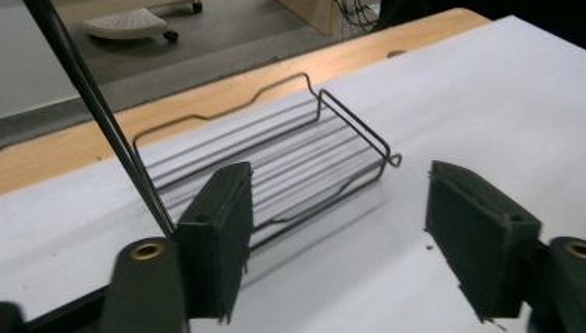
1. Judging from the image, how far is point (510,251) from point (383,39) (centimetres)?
My estimate is 55.7 centimetres.
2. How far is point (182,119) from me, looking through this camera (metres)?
Its depth is about 0.419 metres.
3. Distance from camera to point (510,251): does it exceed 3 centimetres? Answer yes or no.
Yes.
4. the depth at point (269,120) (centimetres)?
Estimated at 39.3 centimetres.
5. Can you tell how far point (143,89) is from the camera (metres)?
I'd say 1.419 metres.
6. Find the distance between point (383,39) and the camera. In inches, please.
About 22.1 inches from the camera.
